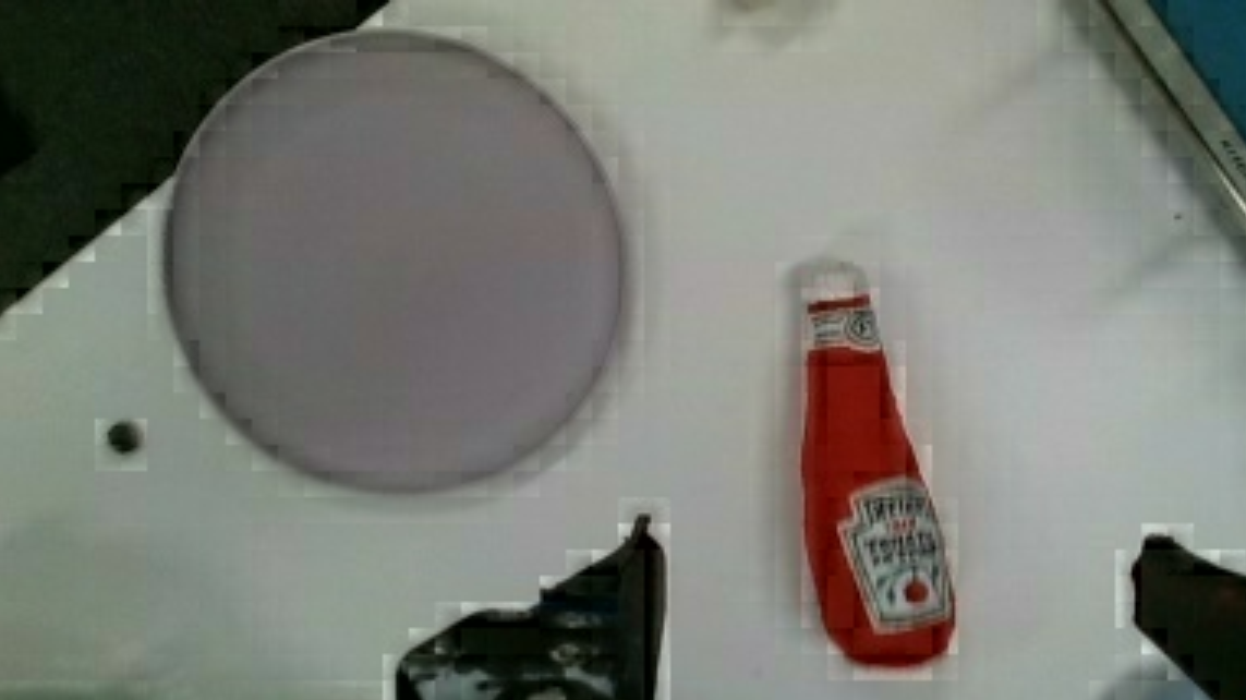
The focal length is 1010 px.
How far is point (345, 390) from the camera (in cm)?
52.0
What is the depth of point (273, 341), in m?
0.509
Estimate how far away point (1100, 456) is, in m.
0.548
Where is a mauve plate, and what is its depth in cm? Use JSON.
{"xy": [390, 260], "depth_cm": 51.2}
